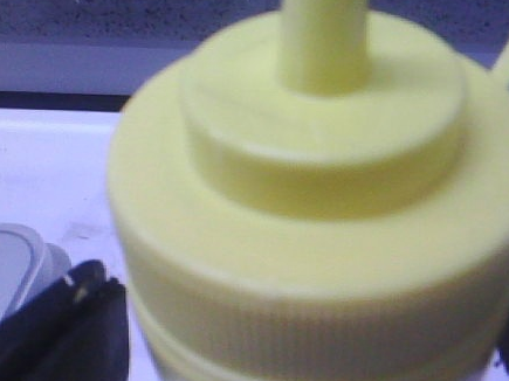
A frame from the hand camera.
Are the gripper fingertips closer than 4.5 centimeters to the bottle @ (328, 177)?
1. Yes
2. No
2. No
